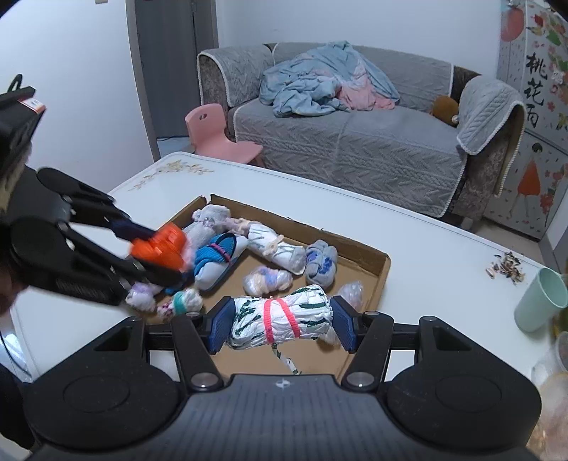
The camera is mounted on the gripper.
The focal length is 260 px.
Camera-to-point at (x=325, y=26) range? 1.237 metres
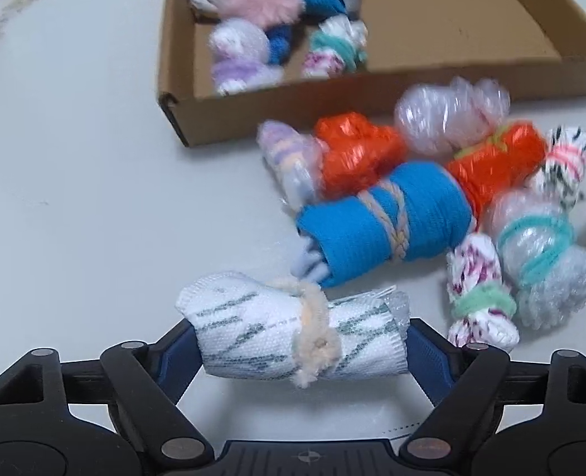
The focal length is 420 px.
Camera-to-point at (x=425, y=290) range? 0.208 metres
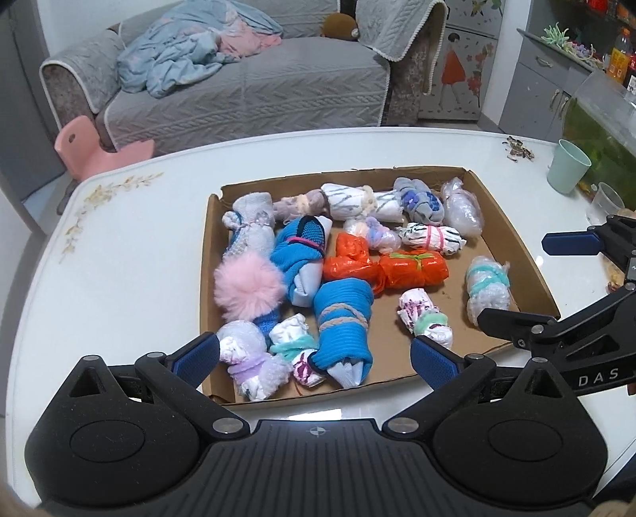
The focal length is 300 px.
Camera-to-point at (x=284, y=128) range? 1.053 metres
